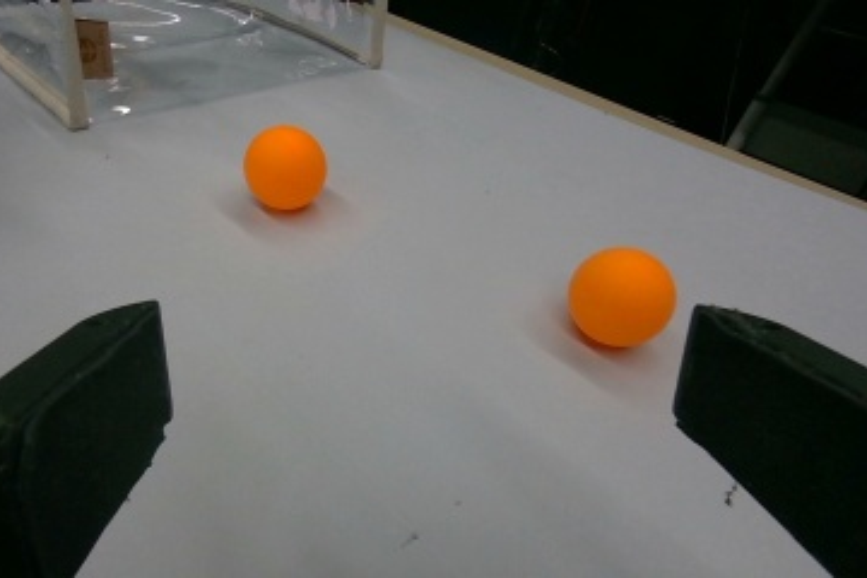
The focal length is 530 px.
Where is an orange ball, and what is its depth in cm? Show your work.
Location: (620, 282)
Edges: (622, 249), (622, 345)
Span in the image = 345 - 249 = 96 px
Actual span ≈ 3.7 cm
Distance = focal length * actual span / span in the image = 530 * 3.7 / 96 = 20.4 cm
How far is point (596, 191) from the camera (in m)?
0.322
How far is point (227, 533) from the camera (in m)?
0.145
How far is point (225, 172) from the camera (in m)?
0.287
